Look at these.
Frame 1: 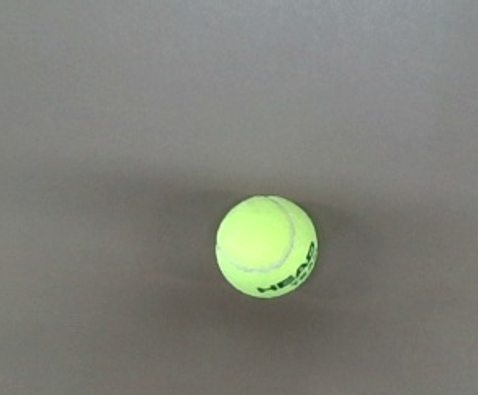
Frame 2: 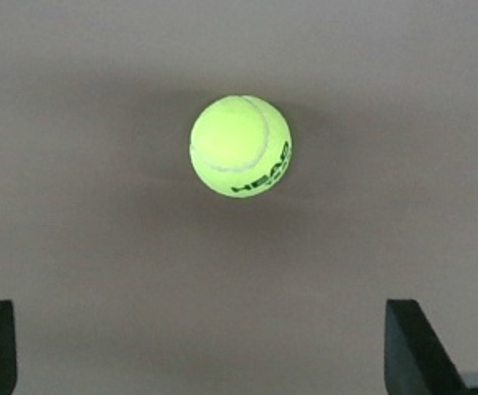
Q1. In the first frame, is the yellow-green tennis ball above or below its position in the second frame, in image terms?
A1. Below

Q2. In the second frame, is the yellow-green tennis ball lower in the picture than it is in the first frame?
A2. No

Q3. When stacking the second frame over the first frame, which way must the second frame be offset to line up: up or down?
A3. Down

